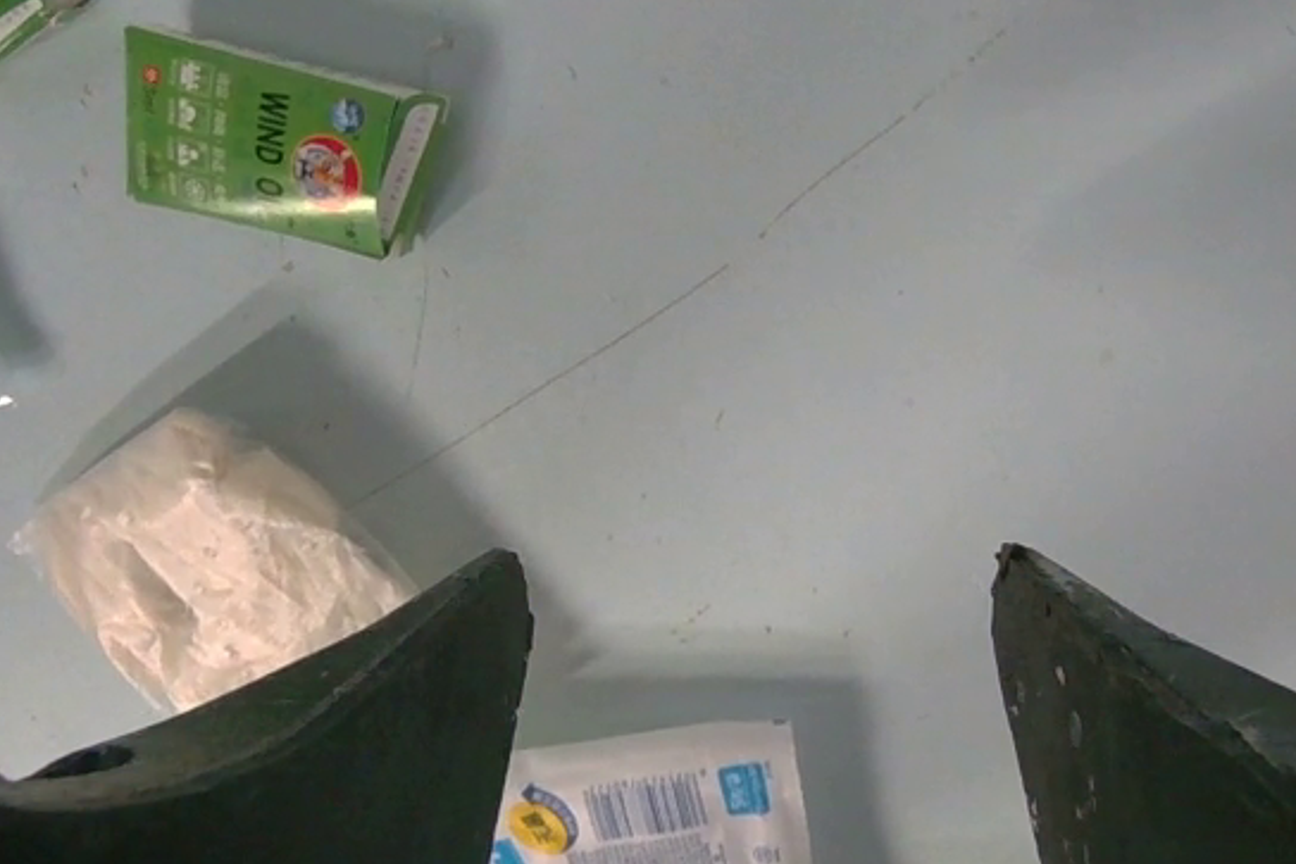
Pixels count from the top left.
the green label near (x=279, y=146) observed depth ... 8 inches.
